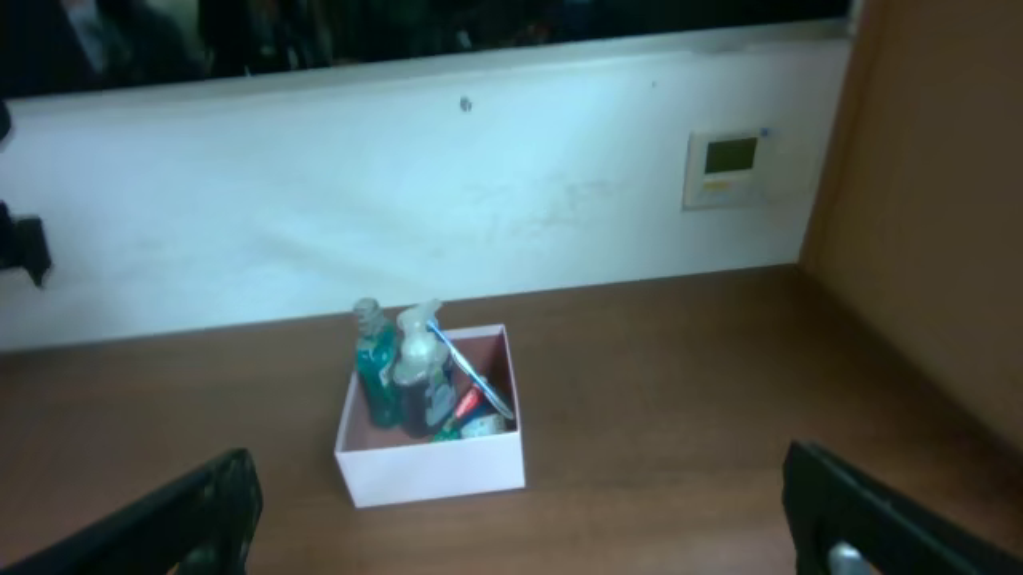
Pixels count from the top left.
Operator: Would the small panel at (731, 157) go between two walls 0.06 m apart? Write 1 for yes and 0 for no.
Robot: 0
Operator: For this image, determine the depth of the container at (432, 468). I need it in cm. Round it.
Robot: Around 55 cm.
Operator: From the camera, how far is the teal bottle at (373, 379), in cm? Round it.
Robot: Depth: 63 cm.
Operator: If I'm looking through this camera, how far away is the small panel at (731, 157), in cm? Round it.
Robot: I'd estimate 82 cm.
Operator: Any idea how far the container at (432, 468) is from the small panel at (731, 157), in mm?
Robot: Just about 651 mm.
